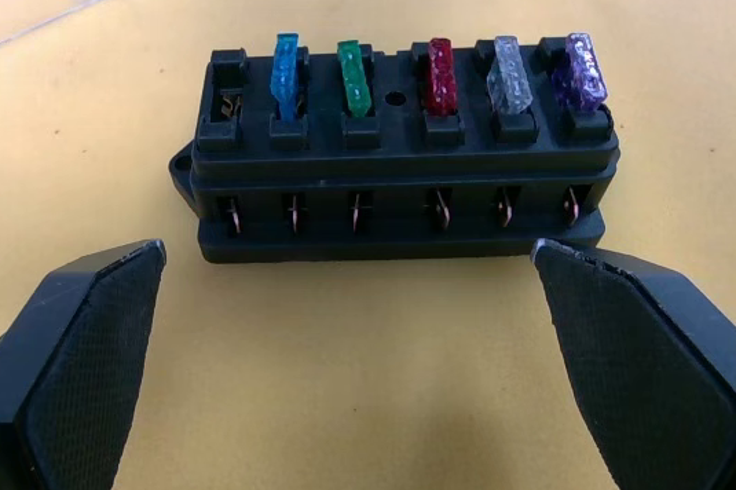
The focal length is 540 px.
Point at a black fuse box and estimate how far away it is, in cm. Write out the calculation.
Location: (395, 182)
Opposite edges: (173, 157), (616, 144)
Size in pixels = sqrt((616 - 173)^2 + (157 - 144)^2) = 443 px
Actual size: about 10.5 cm
Depth = focal length * actual size / size in pixels = 540 * 10.5 / 443 = 12.8 cm
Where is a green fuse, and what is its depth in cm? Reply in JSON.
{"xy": [348, 50], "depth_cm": 12.4}
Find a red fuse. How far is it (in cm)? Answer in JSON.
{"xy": [440, 81], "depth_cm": 11.7}
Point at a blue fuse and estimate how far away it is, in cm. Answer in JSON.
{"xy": [285, 86], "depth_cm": 12.0}
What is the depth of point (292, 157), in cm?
11.6
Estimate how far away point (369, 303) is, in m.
0.125
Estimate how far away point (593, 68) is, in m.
0.115
